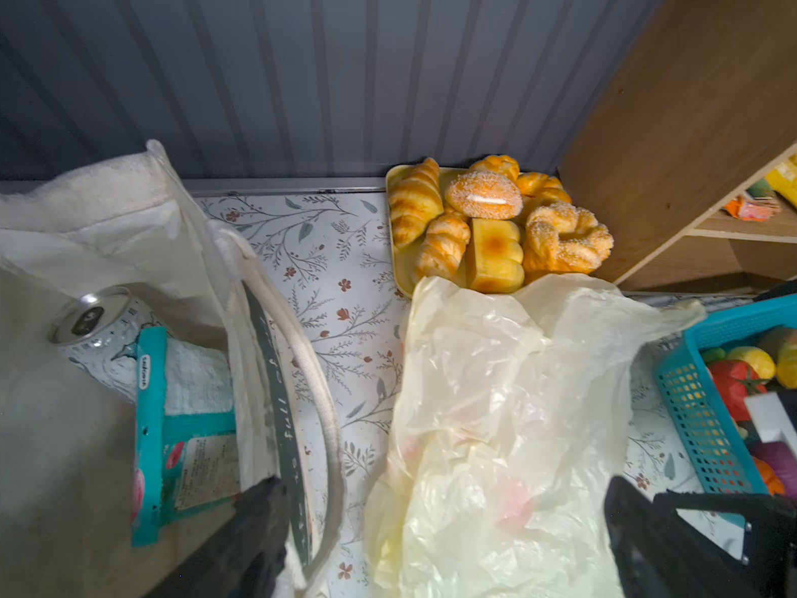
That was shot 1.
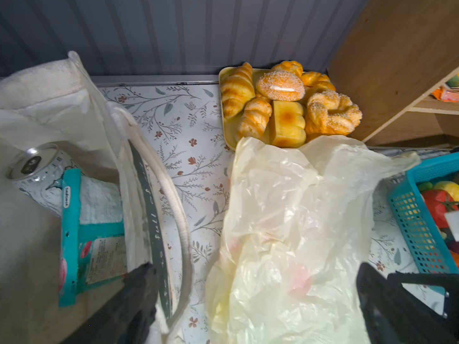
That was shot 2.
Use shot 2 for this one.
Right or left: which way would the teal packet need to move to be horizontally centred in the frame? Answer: right
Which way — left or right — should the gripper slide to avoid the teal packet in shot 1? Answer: right
